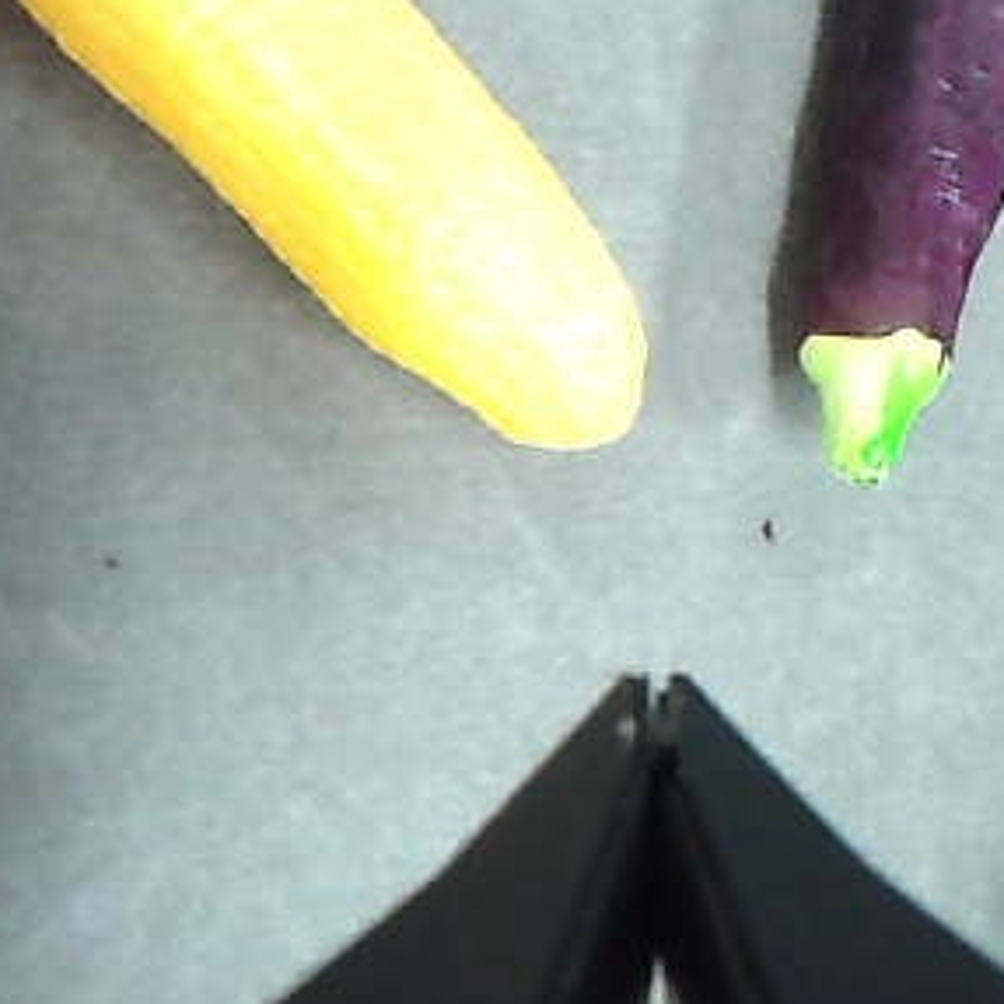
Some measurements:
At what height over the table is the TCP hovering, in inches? ~5.2 in
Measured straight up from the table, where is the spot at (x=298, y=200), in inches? ~1.1 in
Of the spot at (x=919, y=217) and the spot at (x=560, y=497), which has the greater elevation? the spot at (x=919, y=217)
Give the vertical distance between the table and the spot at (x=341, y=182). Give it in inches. ~1.3 in
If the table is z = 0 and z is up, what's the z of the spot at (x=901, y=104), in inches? ~1.1 in
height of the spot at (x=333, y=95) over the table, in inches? ~1.5 in
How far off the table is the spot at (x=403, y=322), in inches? ~1.0 in
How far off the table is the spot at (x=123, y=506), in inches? ~0.0 in
